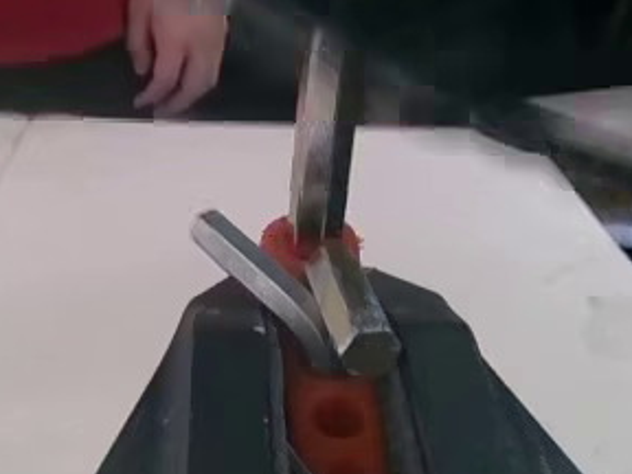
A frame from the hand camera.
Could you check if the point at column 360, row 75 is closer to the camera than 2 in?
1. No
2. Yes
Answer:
1.
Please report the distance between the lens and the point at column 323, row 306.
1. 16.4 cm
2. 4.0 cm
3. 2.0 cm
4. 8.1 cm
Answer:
4.
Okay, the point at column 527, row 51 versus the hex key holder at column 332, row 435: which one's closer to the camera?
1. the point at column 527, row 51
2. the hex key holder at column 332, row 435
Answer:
2.
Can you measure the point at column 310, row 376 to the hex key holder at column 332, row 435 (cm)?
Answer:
0.6 cm
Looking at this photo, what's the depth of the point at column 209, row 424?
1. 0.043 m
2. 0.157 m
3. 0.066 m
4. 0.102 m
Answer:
3.
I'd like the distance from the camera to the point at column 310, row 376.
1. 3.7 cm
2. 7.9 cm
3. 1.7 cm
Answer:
2.
